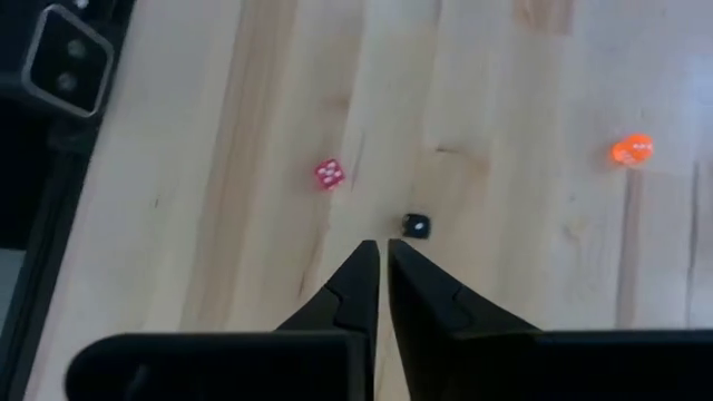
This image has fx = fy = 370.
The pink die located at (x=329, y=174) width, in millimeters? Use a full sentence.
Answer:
In reality, the pink die located at (x=329, y=174) is 15 mm wide.
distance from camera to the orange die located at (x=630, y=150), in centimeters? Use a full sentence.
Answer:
The estimated depth of the orange die located at (x=630, y=150) from the camera is 21.5 cm.
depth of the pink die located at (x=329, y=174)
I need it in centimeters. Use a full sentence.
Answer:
Seen from the camera, the pink die located at (x=329, y=174) lies at a depth of 20.2 cm.
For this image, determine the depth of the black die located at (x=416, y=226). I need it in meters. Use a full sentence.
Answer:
Relative to the camera, the black die located at (x=416, y=226) sits at a depth of 0.200 m.
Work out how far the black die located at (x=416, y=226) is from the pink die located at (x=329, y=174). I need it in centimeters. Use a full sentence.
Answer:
The real-world distance between the black die located at (x=416, y=226) and the pink die located at (x=329, y=174) is approximately 5.6 cm.
